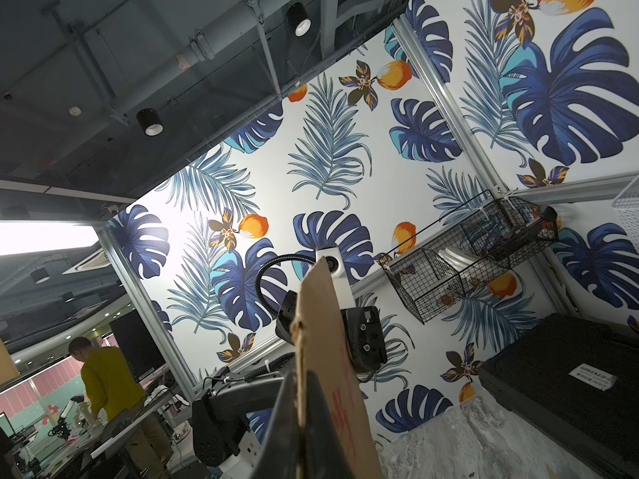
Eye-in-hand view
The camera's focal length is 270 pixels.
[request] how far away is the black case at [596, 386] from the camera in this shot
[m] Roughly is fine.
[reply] 0.55 m
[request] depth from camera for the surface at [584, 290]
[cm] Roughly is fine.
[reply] 74 cm
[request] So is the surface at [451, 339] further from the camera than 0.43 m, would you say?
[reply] yep
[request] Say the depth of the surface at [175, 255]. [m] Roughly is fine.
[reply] 0.78 m
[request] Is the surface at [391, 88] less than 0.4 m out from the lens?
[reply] nope
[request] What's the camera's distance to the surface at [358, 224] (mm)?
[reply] 791 mm
